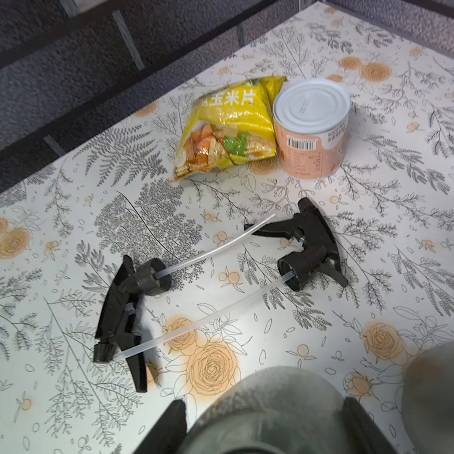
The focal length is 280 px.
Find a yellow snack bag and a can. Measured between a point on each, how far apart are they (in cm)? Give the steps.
Yellow snack bag: pixel (227, 135), depth ~ 29.6 cm
Can: pixel (311, 103), depth ~ 27.6 cm
Difference in the image plane ~ 8.7 cm
Depth difference = 29.6 - 27.6 = 2.0 cm
Distance = sqrt(difference in the image plane**2 + depth difference**2) = sqrt(8.7**2 + 2.0**2) = 8.9 cm
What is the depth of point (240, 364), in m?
0.23
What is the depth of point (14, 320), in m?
0.28
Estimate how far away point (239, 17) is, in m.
0.48
